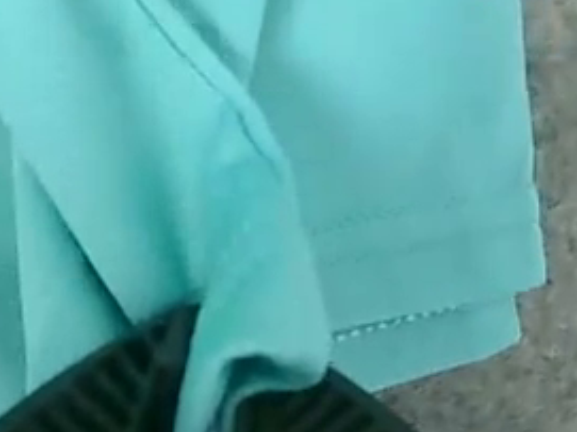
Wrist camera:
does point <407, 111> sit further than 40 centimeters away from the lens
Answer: Nope
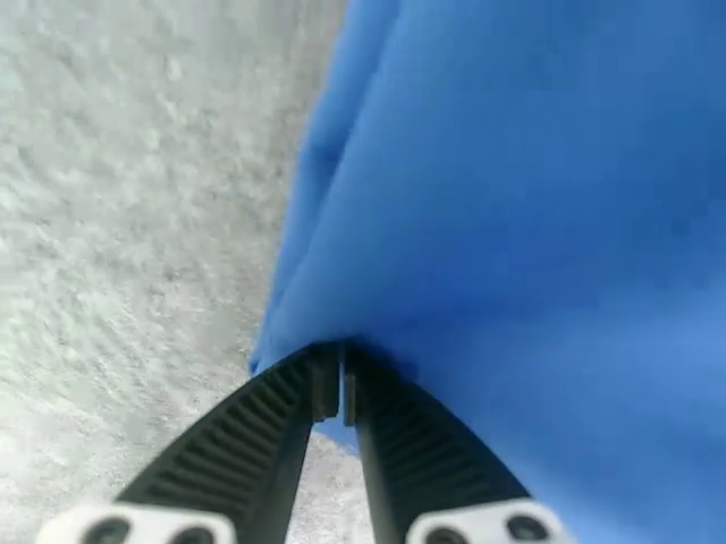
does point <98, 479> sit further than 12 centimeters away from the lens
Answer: Yep
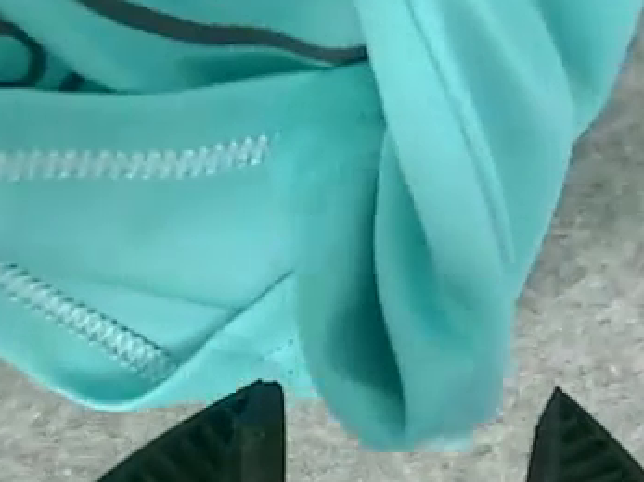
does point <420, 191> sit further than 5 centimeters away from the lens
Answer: Yep
